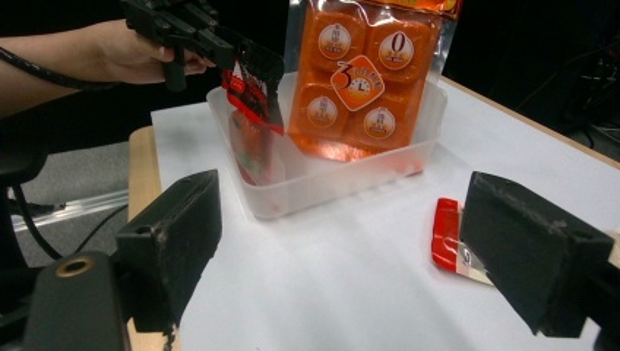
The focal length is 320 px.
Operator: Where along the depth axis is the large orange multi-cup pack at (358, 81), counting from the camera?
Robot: Around 0.358 m.
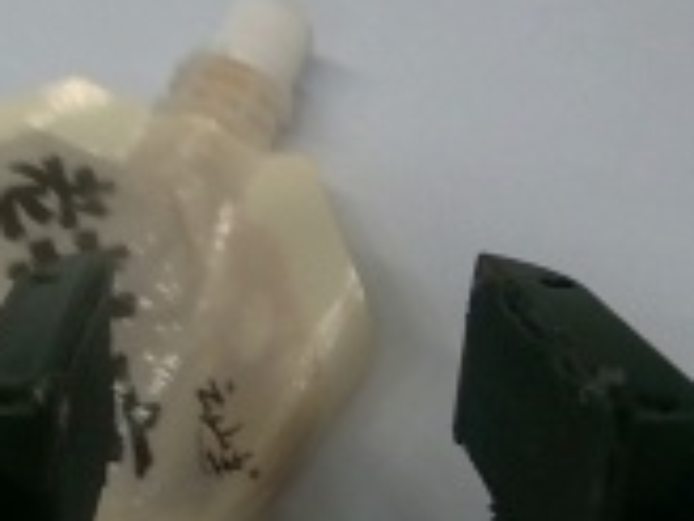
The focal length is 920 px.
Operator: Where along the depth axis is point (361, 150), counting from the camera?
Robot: Around 0.167 m.
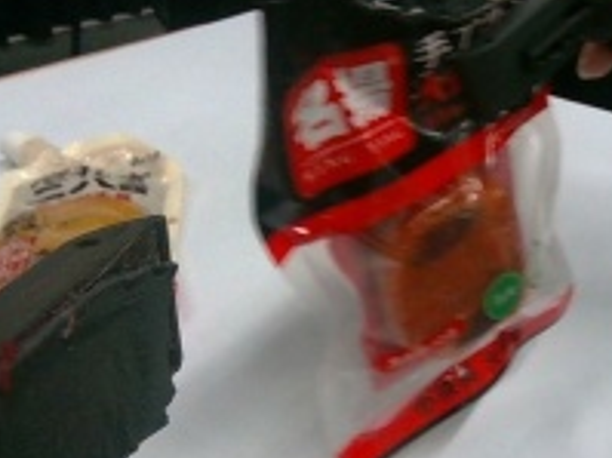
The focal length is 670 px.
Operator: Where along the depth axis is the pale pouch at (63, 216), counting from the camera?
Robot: Around 0.344 m.
